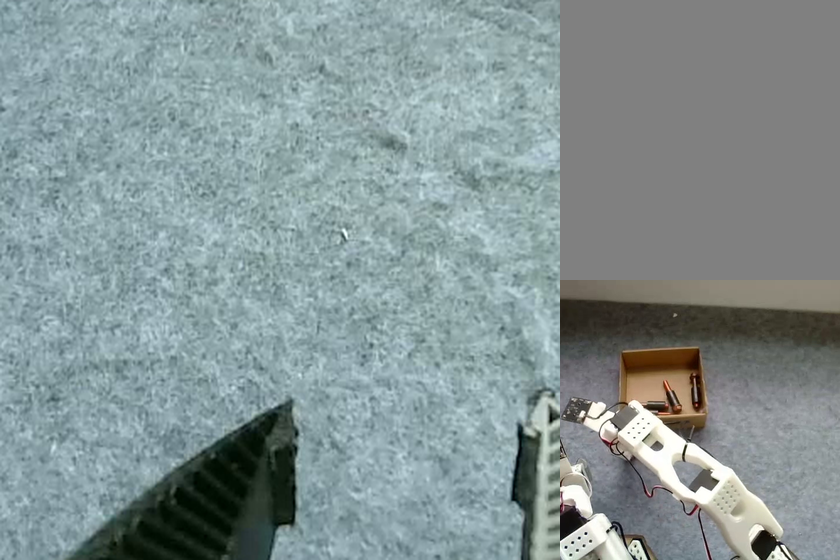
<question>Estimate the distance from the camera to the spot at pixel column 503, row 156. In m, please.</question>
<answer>0.178 metres.</answer>
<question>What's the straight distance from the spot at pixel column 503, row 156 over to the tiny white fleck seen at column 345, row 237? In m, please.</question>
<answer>0.042 metres.</answer>
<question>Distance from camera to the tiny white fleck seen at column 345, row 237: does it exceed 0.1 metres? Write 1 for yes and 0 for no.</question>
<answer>1</answer>
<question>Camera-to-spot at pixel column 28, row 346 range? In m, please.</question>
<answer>0.192 metres.</answer>
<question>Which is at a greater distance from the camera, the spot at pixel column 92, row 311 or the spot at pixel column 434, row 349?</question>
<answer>The spot at pixel column 92, row 311.</answer>
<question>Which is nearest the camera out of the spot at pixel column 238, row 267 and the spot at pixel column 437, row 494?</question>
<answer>The spot at pixel column 437, row 494.</answer>
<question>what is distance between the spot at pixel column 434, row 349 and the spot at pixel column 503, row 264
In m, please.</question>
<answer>0.025 metres.</answer>
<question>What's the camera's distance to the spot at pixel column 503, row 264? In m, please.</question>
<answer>0.168 metres.</answer>
